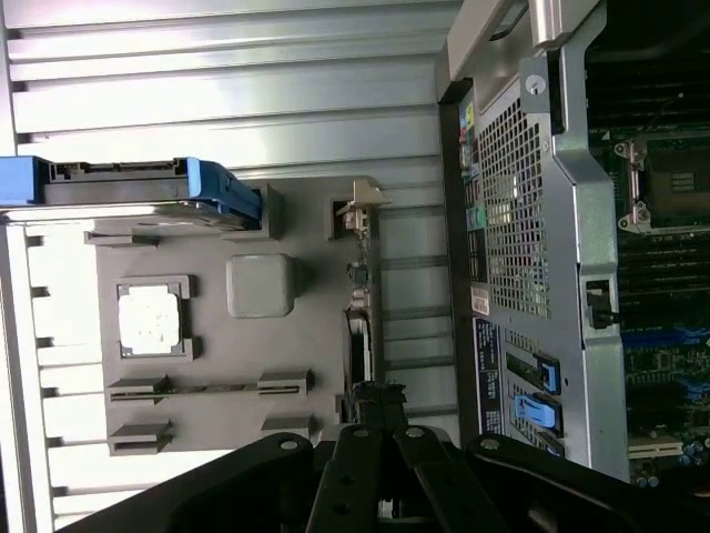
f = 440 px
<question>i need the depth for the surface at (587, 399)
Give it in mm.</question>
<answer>The camera is 178 mm from the surface at (587, 399).</answer>
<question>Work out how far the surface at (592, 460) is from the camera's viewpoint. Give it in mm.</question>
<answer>It's roughly 179 mm from the lens.</answer>
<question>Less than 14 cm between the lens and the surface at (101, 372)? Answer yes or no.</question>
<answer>No.</answer>
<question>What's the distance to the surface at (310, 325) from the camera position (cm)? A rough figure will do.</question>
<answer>I'd say 34 cm.</answer>
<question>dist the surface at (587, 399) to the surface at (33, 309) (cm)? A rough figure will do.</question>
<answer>My estimate is 39 cm.</answer>
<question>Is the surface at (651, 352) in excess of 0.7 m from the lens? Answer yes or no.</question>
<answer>No.</answer>
